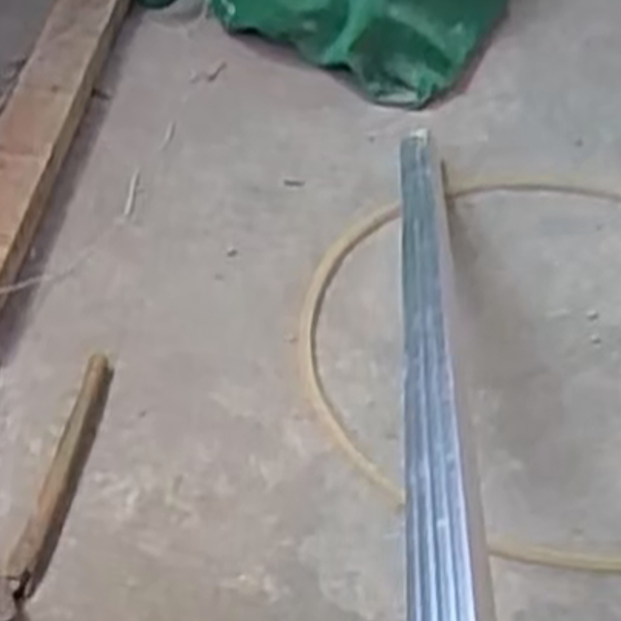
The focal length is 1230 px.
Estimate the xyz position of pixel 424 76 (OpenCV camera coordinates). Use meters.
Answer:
(0.110, -0.225, 1.207)

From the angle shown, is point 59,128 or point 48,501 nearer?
point 48,501

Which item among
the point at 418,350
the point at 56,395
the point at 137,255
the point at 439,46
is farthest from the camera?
the point at 439,46

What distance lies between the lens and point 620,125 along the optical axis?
3.798ft

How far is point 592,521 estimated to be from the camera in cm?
85.5

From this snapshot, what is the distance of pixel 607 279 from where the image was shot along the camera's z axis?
104.3 centimetres

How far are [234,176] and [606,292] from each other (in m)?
0.354

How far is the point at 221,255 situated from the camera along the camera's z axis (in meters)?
1.066

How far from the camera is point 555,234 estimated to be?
1070 millimetres

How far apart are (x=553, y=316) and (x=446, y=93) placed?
0.964 feet

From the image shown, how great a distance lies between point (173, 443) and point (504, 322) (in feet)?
0.939

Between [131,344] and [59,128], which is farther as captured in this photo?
[59,128]

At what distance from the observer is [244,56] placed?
128.3 centimetres

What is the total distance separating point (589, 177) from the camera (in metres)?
1.174

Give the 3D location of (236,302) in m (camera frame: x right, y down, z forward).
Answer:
(-0.061, -0.006, 1.023)

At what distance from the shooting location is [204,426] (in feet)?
3.021

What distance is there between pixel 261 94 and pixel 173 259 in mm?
278

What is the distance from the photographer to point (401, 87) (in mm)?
1219

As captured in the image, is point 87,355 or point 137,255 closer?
point 87,355

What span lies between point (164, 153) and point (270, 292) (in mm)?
214

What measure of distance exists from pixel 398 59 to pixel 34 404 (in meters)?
0.519

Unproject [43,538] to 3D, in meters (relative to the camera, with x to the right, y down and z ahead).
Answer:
(-0.180, 0.154, 0.821)

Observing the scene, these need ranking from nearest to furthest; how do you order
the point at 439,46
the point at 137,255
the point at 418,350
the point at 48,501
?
the point at 418,350
the point at 48,501
the point at 137,255
the point at 439,46
